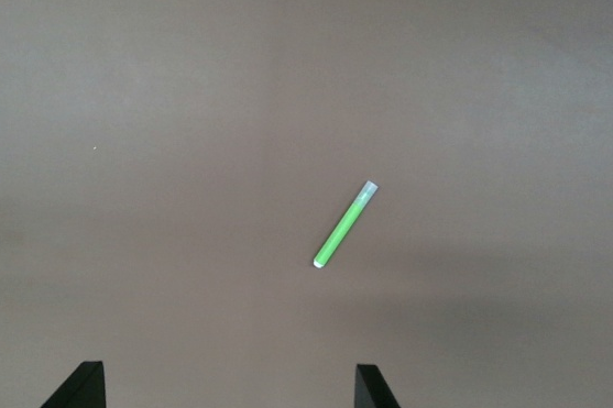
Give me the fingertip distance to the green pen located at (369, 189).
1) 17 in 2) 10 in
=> 1
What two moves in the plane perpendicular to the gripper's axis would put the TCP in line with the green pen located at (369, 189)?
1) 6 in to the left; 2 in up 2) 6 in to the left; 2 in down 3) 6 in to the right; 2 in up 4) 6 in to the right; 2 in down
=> 3
